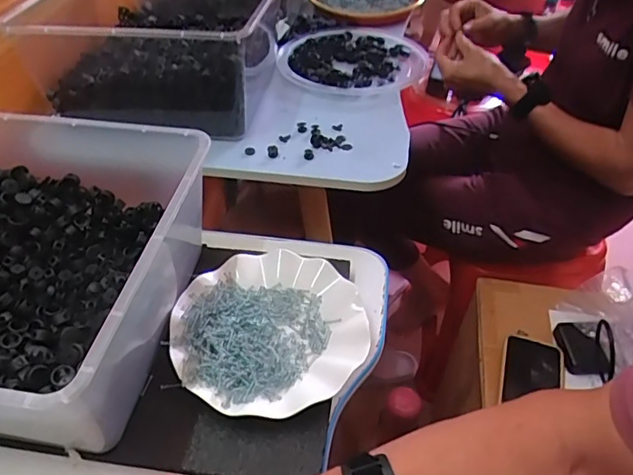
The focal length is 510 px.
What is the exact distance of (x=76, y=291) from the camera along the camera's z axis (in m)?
0.526

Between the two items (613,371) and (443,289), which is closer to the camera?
(613,371)

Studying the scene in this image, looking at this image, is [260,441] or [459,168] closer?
[260,441]

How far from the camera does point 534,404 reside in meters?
0.387

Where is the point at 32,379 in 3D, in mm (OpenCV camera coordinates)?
(-219, 109, 395)

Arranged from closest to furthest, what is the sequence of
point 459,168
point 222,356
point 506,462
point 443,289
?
point 506,462 < point 222,356 < point 459,168 < point 443,289

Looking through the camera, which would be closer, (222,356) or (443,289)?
(222,356)

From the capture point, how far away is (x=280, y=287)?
541 millimetres

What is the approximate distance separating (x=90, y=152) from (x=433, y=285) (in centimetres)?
77.8

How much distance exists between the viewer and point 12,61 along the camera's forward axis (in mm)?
615

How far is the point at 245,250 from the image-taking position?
0.599m

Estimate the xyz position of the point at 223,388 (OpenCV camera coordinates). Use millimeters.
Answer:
(-80, 131, 443)

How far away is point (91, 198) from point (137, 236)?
71 millimetres

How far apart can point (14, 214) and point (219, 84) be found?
27.1cm

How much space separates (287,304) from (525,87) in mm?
486

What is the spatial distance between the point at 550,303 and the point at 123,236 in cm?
62.7

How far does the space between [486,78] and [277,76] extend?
1.036 ft

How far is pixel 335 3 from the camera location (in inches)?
40.60

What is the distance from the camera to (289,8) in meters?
0.903

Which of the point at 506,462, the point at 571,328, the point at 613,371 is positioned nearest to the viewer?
the point at 506,462

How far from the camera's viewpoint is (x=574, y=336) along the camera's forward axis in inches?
28.42

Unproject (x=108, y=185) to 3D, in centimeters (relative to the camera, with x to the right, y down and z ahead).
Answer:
(-28.1, -7.0, 69.1)

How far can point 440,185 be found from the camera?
877mm
